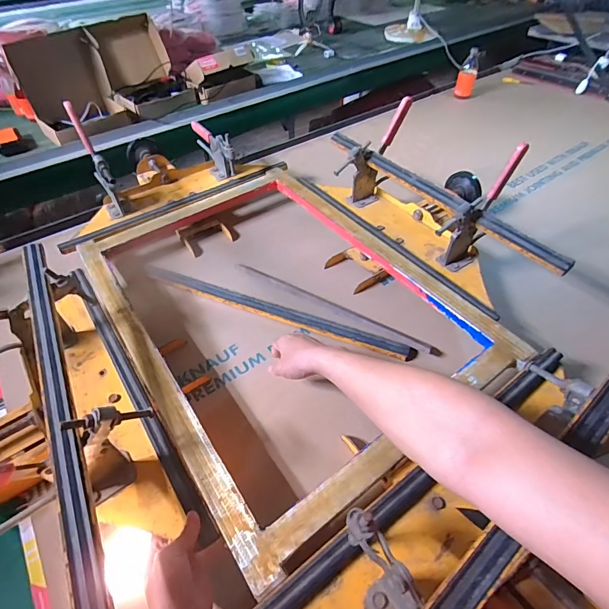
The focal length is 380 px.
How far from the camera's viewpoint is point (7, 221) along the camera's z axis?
208.5 centimetres

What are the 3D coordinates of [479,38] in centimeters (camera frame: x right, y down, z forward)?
(104.3, -158.6, 224.0)

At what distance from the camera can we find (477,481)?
297 millimetres

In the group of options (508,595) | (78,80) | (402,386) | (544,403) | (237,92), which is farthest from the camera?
(237,92)

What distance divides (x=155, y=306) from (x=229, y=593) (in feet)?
1.776

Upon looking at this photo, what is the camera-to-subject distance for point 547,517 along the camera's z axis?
9.71 inches

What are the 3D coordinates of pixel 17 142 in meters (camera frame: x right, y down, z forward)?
(-1.055, -0.595, 1.378)

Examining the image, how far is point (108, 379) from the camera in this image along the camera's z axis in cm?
62.0

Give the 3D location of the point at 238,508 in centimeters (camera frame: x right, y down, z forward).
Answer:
(-8.2, 25.6, 47.1)

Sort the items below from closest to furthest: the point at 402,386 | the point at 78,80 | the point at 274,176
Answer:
the point at 402,386
the point at 274,176
the point at 78,80

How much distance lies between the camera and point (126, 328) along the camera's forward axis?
2.182ft

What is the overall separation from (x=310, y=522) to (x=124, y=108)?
1632 mm

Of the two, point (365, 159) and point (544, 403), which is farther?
point (365, 159)

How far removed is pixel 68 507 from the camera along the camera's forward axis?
1.258ft

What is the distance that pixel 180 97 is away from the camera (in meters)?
1.556

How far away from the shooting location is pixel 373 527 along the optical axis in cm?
37.0

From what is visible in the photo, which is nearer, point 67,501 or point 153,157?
point 67,501

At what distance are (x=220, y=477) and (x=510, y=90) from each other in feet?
6.114

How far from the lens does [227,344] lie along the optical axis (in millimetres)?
735

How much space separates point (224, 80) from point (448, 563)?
182.7cm

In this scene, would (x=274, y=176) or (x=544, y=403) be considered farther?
(x=274, y=176)

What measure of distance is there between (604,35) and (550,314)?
1.400m

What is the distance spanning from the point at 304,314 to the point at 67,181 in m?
2.081
